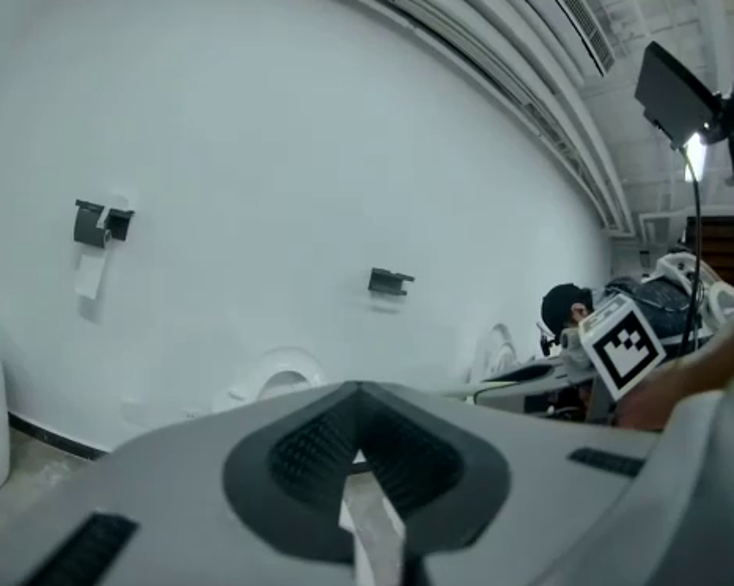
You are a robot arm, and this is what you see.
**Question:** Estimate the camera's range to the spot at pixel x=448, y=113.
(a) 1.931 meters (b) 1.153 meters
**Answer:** (b)

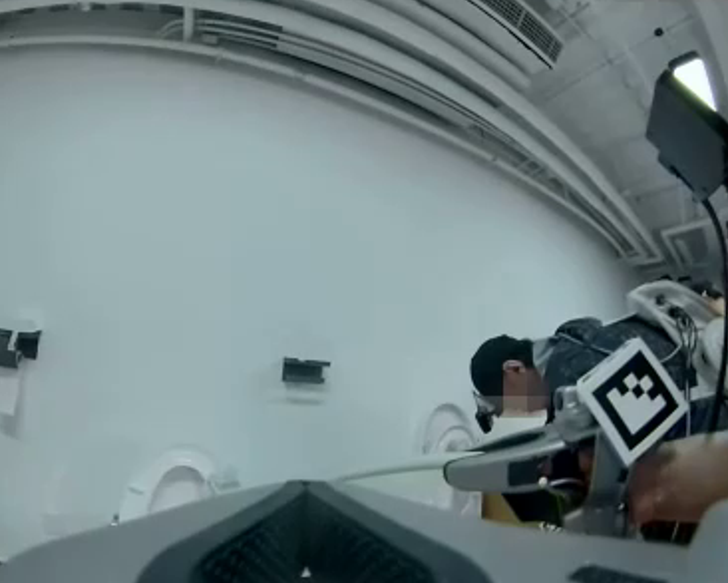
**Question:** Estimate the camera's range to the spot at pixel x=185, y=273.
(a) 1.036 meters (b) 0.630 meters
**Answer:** (a)

